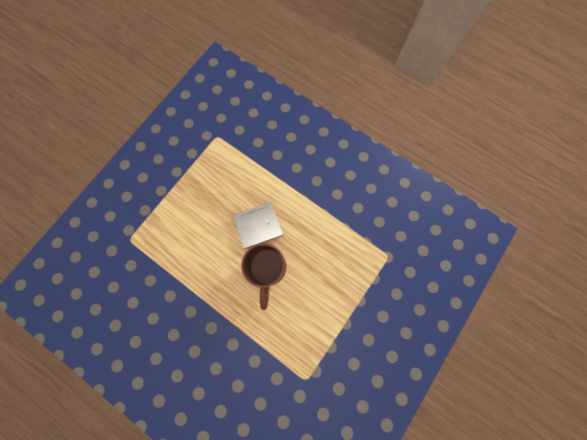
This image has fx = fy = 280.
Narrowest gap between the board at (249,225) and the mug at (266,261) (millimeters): 11
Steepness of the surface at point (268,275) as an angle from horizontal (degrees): 0
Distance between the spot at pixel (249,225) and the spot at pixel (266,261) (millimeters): 71
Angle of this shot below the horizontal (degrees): 79
